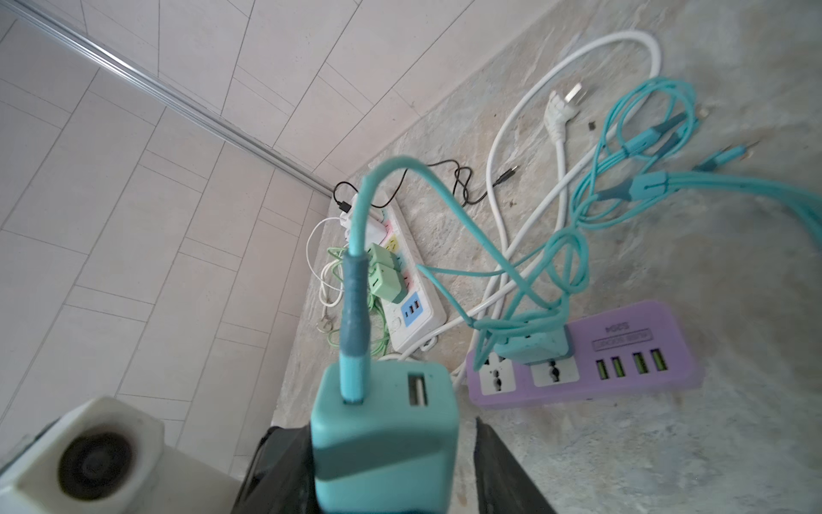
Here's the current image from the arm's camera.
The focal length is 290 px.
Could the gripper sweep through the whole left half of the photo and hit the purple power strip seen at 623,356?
no

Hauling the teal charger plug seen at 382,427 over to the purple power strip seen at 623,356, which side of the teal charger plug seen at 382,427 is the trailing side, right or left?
left

